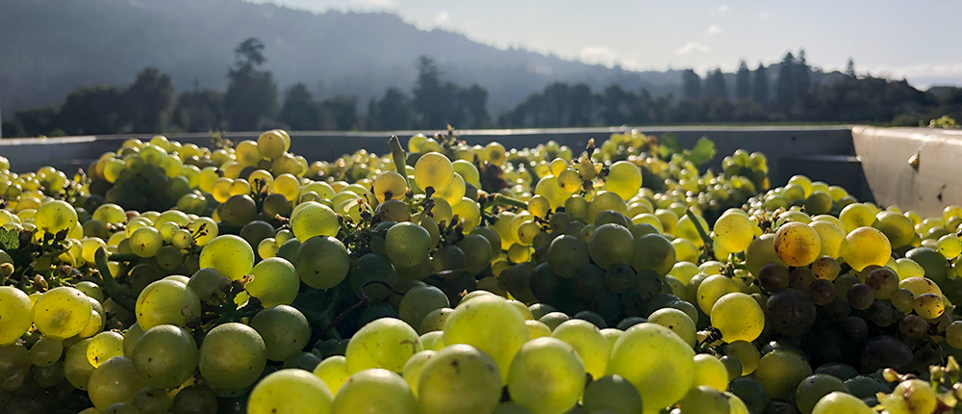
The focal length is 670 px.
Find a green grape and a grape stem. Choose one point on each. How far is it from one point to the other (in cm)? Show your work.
Green grape: at (488, 328), depth: about 12.8 cm
Grape stem: at (113, 282), depth: about 21.1 cm
Gap across the image: about 11.7 cm
Depth gap = 21.1 - 12.8 = 8.3 cm
Distance = sqrt(gap across the image^2 + depth gap^2) = sqrt(11.7^2 + 8.3^2) = 14.3 cm
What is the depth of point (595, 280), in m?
0.22
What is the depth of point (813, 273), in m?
0.21
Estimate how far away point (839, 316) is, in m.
0.20
